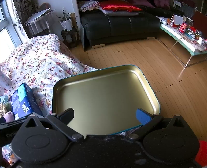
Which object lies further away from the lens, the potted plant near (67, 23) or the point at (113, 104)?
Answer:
The potted plant near (67, 23)
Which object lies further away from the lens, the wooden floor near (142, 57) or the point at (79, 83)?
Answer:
The wooden floor near (142, 57)
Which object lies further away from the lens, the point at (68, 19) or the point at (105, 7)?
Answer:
The point at (68, 19)
